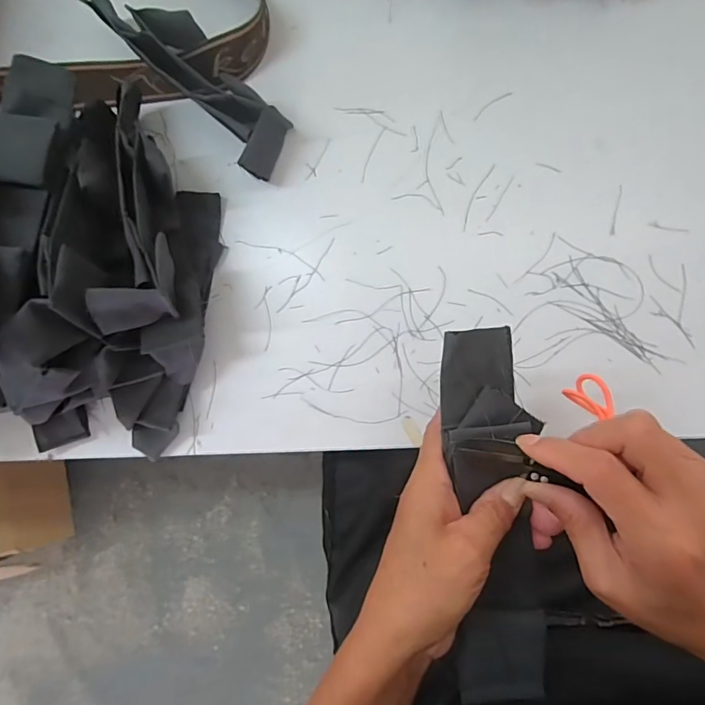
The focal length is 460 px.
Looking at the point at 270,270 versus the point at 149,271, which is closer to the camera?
the point at 149,271

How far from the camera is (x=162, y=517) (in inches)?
50.80

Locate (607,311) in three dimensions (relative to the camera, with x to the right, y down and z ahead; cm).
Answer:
(19.4, -3.2, 34.7)

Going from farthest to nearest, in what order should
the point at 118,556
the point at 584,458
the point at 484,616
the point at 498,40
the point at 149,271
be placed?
the point at 118,556 → the point at 498,40 → the point at 149,271 → the point at 484,616 → the point at 584,458

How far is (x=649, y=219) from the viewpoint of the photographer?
343 mm

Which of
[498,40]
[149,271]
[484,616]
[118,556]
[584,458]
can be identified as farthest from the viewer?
[118,556]

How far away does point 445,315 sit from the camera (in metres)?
0.366

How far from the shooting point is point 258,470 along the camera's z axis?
4.072 feet

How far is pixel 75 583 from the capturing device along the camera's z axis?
4.555 feet

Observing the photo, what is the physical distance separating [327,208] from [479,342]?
0.200 m

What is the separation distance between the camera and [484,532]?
22.7cm

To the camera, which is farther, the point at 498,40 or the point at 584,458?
the point at 498,40

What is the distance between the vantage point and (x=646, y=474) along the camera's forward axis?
0.630 feet

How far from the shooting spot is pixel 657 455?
187 mm

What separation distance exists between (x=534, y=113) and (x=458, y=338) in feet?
0.761

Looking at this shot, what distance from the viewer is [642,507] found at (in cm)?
18.4

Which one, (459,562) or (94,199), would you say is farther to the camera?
(94,199)

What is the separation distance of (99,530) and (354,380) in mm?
1290

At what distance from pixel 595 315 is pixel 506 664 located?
0.792ft

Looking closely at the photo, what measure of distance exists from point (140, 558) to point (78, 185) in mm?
1258

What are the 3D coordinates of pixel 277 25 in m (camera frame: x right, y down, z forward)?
(-0.064, -0.281, 0.392)

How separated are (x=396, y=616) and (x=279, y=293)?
10.07 inches

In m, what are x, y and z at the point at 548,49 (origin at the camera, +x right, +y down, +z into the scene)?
(0.154, -0.238, 0.354)
